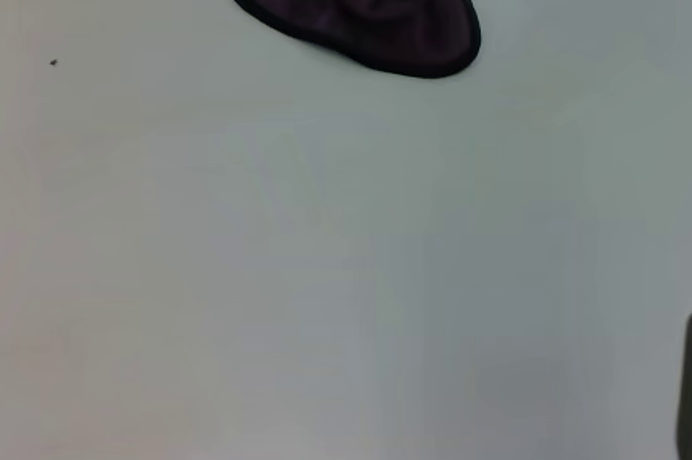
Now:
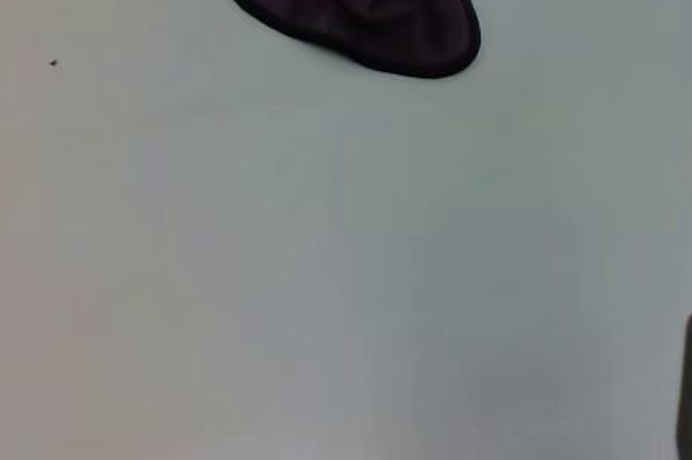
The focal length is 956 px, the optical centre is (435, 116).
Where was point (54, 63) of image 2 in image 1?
[53, 63]
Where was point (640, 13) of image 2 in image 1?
[641, 13]
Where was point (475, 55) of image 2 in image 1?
[475, 55]
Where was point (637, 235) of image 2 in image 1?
[638, 235]
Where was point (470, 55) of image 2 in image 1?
[471, 55]
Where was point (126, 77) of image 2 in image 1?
[126, 77]
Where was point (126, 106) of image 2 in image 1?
[126, 106]
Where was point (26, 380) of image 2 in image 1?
[25, 381]
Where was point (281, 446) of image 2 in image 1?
[281, 447]
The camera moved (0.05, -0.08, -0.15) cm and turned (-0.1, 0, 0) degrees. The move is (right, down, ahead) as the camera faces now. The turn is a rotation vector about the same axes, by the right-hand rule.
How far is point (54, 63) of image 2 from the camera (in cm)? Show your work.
Same point in image 1: (53, 63)
Lens distortion: small
With the camera's turn undone = (53, 63) rotated by (0.1, 0, 0) degrees = (53, 61)
Shift in y = 61 - 63 = -2 px, too small to triangulate
Depth by eye ≈ 57.9 cm
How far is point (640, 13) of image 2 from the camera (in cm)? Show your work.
Same point in image 1: (641, 13)
Lens distortion: small
With the camera's turn undone = (641, 13) rotated by (0.1, 0, 0) degrees = (641, 11)
Shift in y = 11 - 13 = -2 px, too small to triangulate
Depth by eye ≈ 61.5 cm
